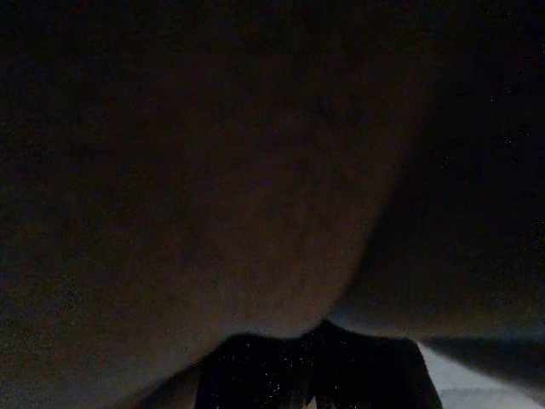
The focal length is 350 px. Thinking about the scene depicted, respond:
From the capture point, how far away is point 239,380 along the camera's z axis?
58mm

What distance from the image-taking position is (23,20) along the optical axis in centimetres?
5.2
